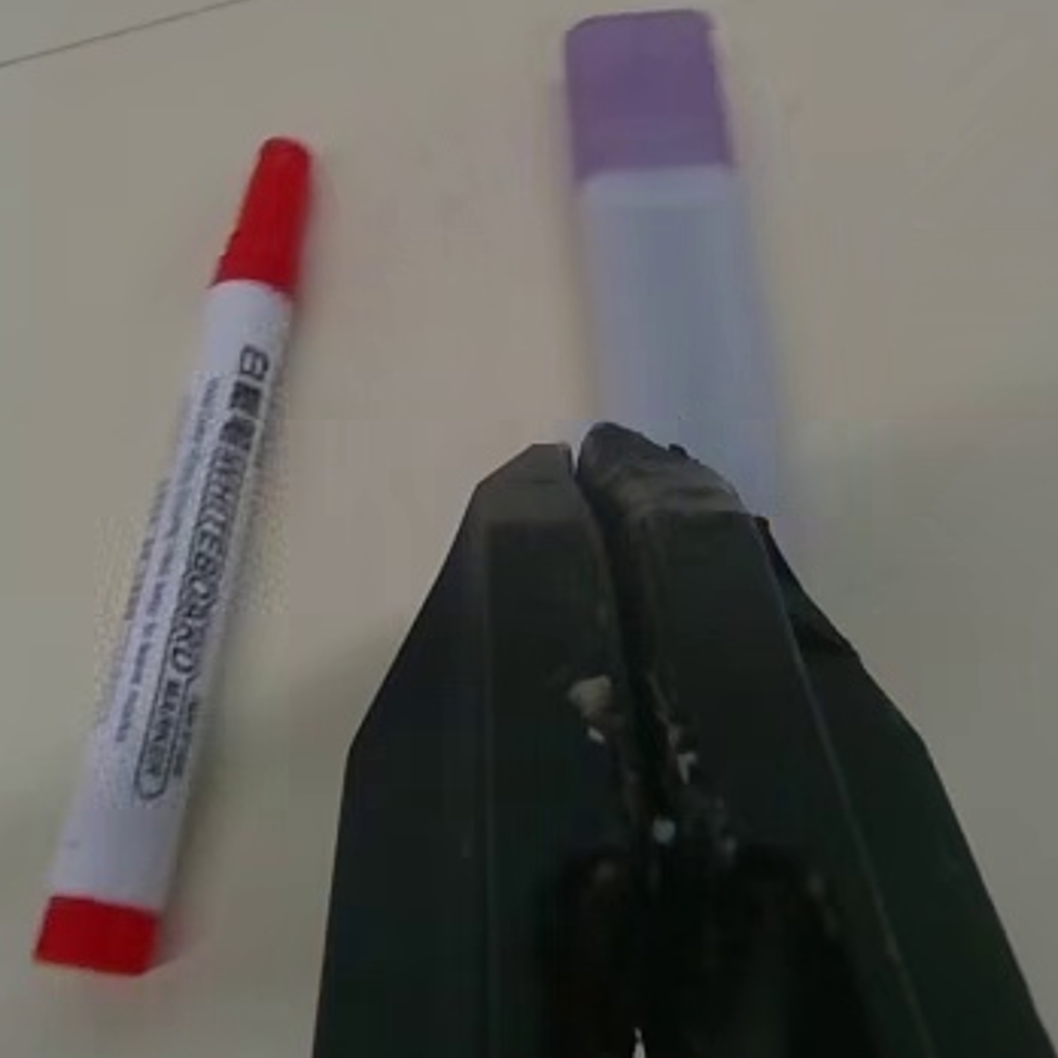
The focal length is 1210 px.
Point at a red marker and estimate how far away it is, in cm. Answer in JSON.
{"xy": [171, 627], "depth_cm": 17.0}
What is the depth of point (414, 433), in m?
0.20
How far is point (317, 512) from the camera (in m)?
0.20
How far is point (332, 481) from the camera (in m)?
0.20
